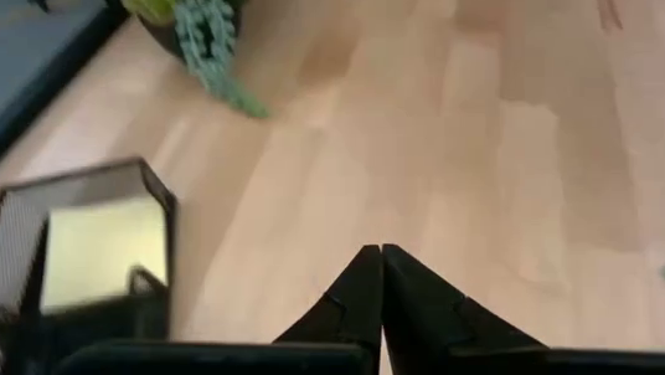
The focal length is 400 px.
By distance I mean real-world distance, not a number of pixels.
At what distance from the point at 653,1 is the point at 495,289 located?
386mm

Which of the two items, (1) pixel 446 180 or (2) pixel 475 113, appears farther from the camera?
(2) pixel 475 113

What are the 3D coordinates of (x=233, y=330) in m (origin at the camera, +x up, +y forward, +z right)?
(-0.091, 0.253, -0.063)

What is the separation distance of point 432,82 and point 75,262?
32.4 centimetres

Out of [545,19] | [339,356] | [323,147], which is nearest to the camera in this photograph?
[339,356]

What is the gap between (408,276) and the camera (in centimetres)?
8.4

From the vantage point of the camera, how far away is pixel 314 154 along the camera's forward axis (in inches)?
13.21

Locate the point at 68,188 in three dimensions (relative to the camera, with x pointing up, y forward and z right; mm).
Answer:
(-1, 282, -187)

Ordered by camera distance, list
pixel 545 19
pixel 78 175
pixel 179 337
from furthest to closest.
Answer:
pixel 545 19
pixel 78 175
pixel 179 337

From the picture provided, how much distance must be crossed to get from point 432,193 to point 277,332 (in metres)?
0.15

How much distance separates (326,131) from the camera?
1.149 ft

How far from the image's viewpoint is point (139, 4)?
0.37 m

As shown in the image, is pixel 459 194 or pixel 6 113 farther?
pixel 6 113

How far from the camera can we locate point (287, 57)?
0.42 m

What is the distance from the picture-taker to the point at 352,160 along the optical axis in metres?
0.33

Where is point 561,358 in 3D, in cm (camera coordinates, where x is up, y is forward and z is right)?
(-1.5, 3.4, 2.0)

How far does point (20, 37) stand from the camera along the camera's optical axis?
6.638ft

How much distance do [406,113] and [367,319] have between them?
0.31 m

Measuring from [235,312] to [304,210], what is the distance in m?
0.09

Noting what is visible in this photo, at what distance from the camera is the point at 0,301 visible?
9.60 inches

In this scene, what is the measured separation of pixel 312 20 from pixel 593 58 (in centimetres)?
28.7

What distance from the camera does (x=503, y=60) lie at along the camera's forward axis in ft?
1.27

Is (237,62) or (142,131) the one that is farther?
(237,62)
